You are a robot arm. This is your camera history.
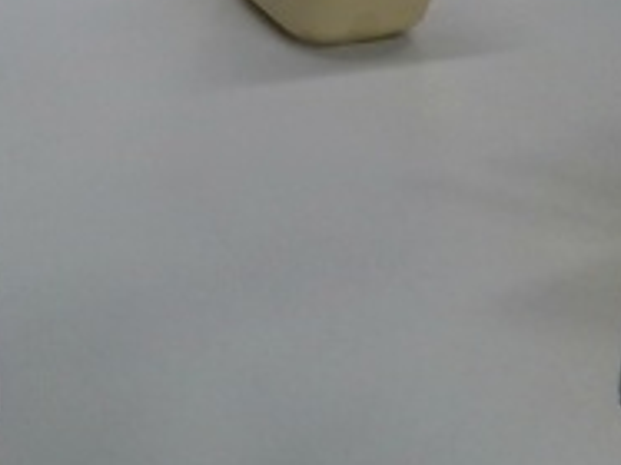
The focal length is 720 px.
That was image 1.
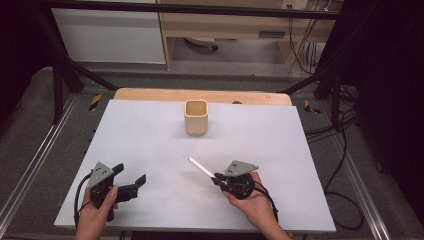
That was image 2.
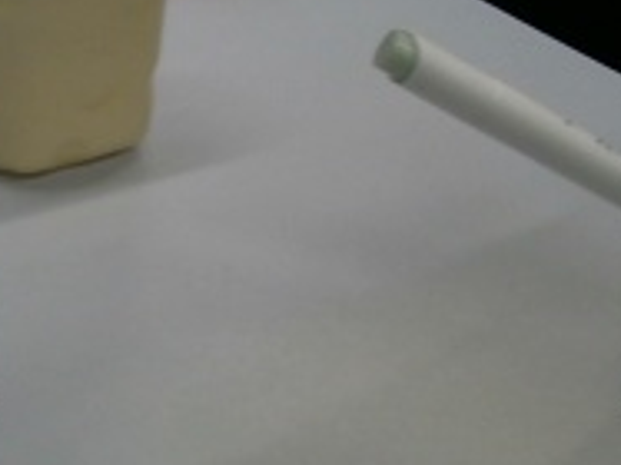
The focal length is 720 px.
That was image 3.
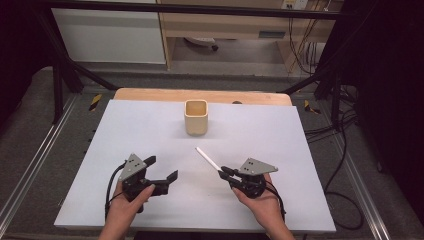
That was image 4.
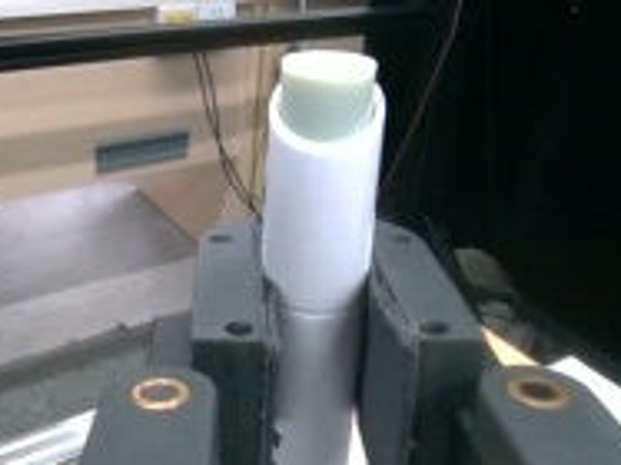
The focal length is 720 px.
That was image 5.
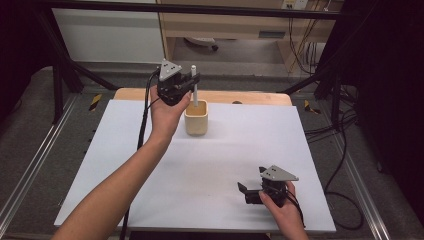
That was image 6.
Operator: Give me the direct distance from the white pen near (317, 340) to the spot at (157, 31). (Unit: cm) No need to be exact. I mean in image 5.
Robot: Roughly 104 cm.
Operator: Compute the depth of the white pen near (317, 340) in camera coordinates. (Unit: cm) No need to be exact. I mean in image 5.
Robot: Roughly 10 cm.
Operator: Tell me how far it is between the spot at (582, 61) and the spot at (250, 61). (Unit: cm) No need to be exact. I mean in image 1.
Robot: Roughly 18 cm.
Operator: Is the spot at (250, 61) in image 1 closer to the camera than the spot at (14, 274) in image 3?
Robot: No.
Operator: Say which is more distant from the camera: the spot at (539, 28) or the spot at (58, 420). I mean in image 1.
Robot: The spot at (539, 28).
